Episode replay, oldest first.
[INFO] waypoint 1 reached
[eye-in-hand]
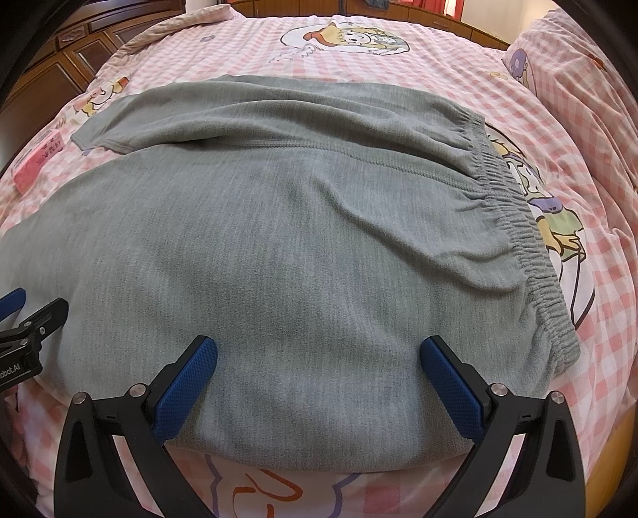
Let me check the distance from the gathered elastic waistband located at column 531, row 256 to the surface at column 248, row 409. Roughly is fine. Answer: 17 centimeters
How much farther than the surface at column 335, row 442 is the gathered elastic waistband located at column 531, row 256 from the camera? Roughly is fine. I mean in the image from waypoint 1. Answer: 3 centimeters
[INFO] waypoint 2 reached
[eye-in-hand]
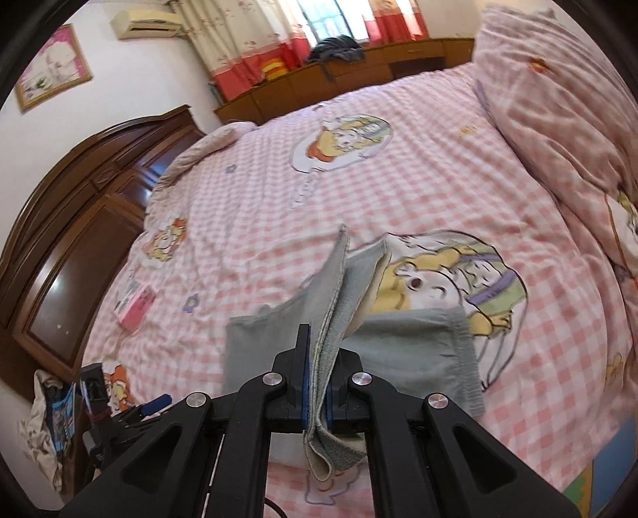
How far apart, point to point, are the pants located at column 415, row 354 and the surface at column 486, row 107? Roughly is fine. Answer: 66 centimeters
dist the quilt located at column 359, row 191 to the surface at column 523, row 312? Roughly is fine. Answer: 41 centimeters
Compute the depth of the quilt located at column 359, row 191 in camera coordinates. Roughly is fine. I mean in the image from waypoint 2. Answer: 52 centimeters
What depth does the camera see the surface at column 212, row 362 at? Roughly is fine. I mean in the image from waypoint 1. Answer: 9 centimeters
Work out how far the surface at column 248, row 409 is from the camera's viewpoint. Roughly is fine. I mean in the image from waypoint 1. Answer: 8 centimeters
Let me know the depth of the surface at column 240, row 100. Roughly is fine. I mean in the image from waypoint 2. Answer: 185 centimeters
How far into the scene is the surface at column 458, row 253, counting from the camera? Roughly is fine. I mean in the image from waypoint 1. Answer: 11 centimeters
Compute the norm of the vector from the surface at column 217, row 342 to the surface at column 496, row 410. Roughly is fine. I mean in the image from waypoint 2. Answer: 41 centimeters
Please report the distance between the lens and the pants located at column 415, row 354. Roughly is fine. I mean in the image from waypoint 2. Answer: 24 centimeters
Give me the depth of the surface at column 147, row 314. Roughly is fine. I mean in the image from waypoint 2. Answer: 50 centimeters
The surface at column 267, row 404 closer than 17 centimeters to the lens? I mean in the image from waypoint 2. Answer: Yep
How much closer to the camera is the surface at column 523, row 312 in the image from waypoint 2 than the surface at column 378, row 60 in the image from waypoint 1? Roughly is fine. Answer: 12 centimeters
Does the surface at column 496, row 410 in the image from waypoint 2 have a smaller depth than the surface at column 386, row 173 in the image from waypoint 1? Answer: Nope
